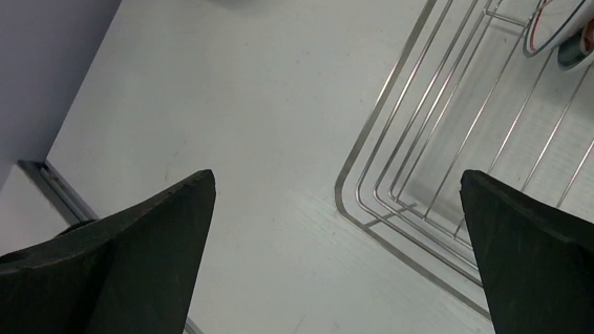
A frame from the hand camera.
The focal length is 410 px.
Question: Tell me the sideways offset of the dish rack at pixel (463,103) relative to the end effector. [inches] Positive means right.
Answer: +4.7

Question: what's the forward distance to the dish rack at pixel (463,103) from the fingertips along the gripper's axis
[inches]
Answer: 7.4

